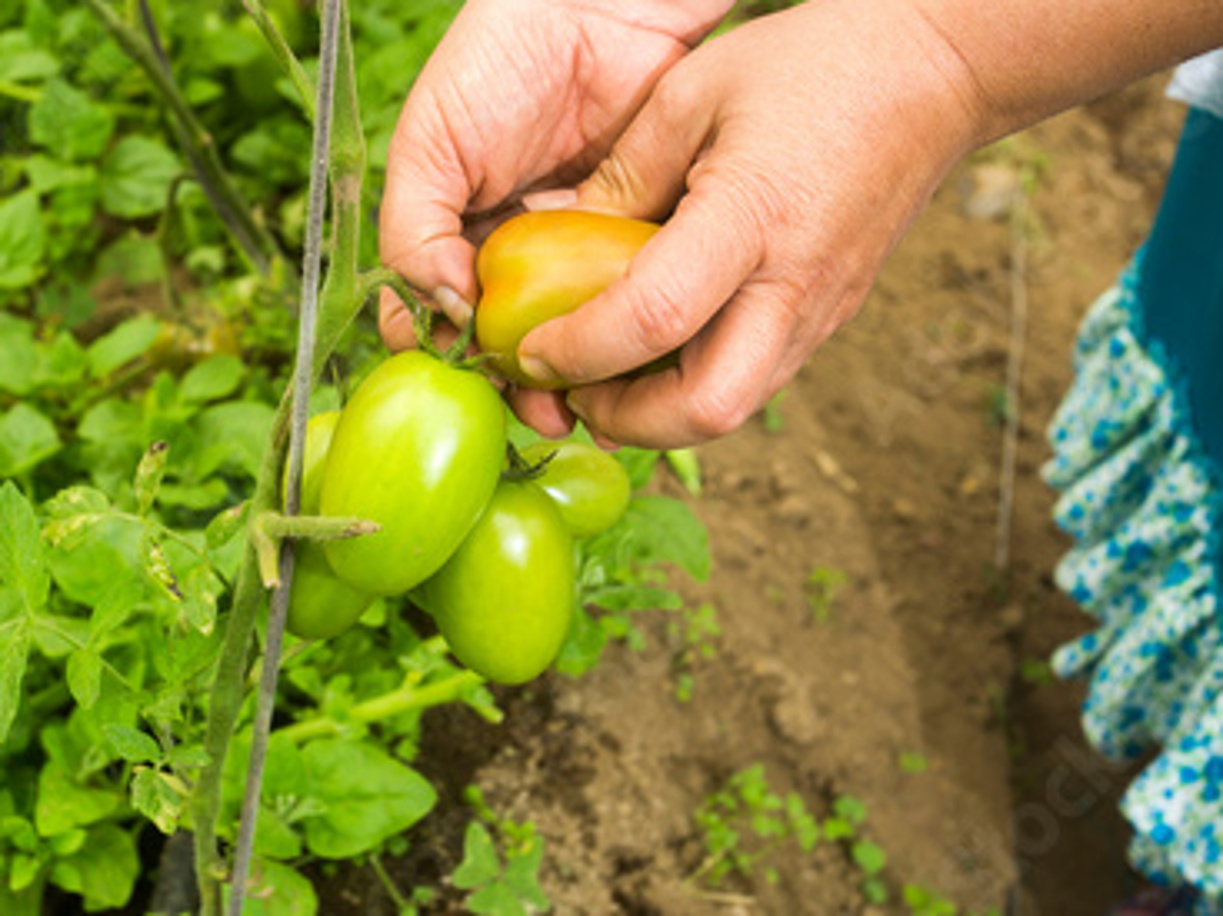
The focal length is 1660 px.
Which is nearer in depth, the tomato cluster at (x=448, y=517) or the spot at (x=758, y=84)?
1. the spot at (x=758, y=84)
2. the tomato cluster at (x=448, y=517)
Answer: 2.
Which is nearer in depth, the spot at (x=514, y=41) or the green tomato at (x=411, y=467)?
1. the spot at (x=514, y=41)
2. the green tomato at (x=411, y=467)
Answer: 2.
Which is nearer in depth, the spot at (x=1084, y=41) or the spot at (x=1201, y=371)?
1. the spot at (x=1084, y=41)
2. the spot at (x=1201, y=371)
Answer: 1.
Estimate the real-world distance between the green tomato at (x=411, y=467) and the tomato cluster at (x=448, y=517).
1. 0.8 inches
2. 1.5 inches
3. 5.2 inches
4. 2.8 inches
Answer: 1.
